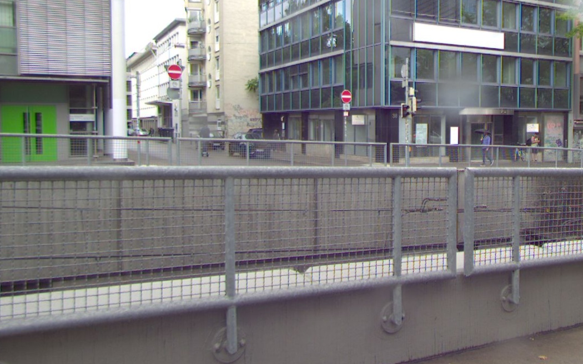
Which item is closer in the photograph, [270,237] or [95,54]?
[270,237]

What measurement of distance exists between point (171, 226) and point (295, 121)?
28702 millimetres

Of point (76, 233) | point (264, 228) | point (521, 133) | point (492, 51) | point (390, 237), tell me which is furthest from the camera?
point (521, 133)

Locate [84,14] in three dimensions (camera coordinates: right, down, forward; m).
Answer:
(-7.64, -6.00, 21.00)

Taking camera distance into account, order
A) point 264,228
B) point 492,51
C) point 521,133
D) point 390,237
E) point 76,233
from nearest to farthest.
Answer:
point 76,233, point 264,228, point 390,237, point 492,51, point 521,133

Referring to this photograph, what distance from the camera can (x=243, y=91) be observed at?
179 feet

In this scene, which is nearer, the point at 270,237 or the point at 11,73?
the point at 270,237

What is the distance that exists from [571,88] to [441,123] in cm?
1067

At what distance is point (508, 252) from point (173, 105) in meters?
65.1

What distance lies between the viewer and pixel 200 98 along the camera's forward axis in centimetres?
5945

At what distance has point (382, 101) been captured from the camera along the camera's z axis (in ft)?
87.9

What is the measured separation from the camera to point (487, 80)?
29.8 m

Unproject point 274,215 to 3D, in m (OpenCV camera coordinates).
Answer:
(-0.32, 0.65, 11.61)

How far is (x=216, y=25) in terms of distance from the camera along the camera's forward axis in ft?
177

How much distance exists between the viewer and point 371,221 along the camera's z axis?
12591 mm

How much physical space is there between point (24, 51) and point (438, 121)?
1998 cm

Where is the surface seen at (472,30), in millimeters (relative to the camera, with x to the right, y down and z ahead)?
(9886, -7929, 28615)

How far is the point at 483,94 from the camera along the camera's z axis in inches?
1177

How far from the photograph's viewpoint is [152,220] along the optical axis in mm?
10592

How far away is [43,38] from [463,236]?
1629 centimetres

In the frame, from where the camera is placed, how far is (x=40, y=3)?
67.2 ft

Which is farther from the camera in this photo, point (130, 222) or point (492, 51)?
point (492, 51)

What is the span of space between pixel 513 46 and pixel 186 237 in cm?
2613
